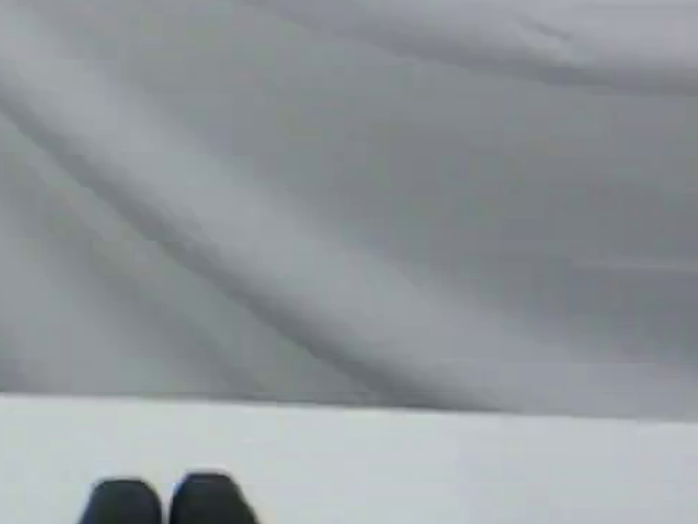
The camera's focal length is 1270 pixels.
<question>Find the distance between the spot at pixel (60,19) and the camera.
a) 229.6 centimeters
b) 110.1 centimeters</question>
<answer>b</answer>
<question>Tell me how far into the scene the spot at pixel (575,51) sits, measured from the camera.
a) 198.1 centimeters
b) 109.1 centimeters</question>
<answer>b</answer>
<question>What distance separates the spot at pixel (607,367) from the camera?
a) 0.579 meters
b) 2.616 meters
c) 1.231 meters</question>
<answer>c</answer>
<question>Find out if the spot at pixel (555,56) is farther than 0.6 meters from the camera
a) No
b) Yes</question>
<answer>b</answer>
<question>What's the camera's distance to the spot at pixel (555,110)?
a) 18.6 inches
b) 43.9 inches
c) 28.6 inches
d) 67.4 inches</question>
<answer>b</answer>
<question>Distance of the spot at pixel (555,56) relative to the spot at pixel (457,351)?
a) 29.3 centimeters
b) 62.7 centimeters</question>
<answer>a</answer>
